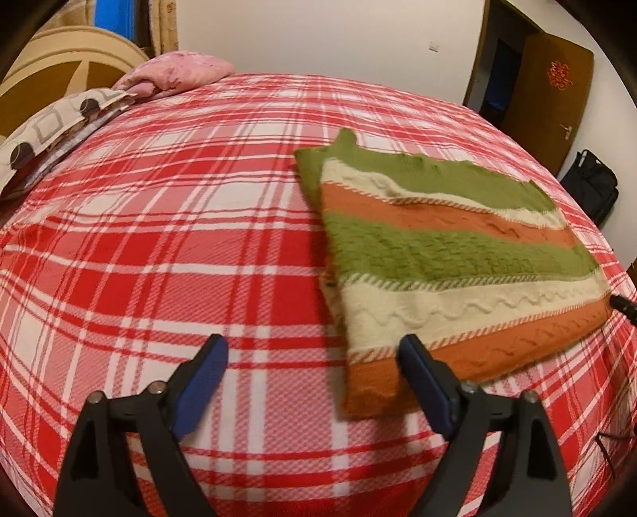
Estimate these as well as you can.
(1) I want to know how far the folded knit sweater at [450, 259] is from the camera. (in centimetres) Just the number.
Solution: 13.8
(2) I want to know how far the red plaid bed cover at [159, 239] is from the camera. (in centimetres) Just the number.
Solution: 15.3
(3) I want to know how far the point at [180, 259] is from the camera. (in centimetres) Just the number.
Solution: 14.3
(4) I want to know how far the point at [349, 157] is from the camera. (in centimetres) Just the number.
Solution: 21.7
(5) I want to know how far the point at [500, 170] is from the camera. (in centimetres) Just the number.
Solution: 32.1
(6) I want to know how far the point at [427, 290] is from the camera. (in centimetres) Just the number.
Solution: 12.4
